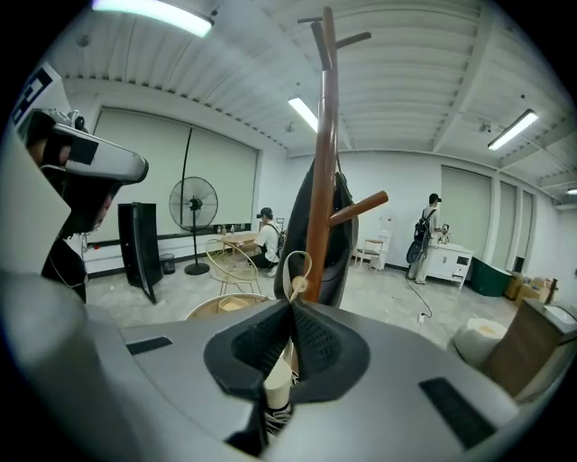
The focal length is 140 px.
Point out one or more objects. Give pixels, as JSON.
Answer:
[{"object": "small umbrella", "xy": [277, 386]}]

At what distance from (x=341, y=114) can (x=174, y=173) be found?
4.035 m

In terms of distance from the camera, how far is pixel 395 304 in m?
1.814

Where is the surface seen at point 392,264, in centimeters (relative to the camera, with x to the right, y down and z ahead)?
(291.2, 94.0, 335.2)

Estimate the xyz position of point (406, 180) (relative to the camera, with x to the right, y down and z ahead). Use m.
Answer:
(3.168, -1.413, 2.986)

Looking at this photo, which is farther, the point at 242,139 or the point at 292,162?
the point at 292,162

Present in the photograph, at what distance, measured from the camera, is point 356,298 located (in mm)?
2060

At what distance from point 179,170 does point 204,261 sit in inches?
88.25

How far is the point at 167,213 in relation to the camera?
249.2 centimetres

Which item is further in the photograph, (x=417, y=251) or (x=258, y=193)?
(x=258, y=193)

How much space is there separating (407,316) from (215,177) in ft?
16.516

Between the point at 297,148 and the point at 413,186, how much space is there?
4013 millimetres

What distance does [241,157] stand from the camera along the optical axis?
3.768 metres

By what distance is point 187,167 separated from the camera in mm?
2639

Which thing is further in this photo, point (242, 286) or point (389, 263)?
point (389, 263)

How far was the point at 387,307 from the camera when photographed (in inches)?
69.61

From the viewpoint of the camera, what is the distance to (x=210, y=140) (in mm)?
2895

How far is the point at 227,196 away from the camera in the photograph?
3.718 metres
